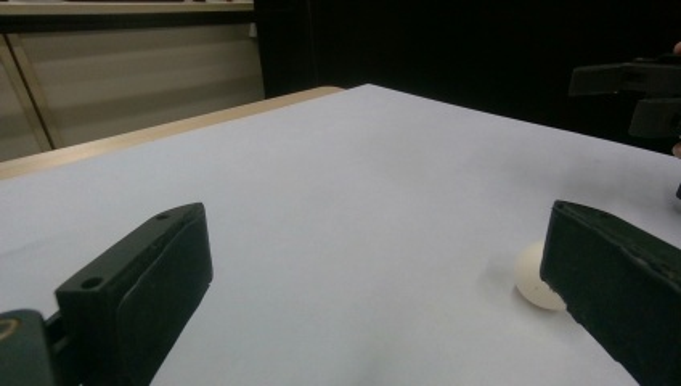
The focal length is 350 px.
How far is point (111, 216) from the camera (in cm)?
27.0
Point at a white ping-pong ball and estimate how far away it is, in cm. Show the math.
Position in the image: (535, 290)
Edge pixels: (525, 250), (544, 307)
Size in the image = sqrt((544 - 525)**2 + (307 - 250)**2) = 60 px
Actual size ~ 3.4 cm
Depth = focal length * actual size / size in the image = 350 * 3.4 / 60 = 19.8 cm
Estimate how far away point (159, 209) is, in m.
0.280
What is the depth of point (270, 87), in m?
1.439
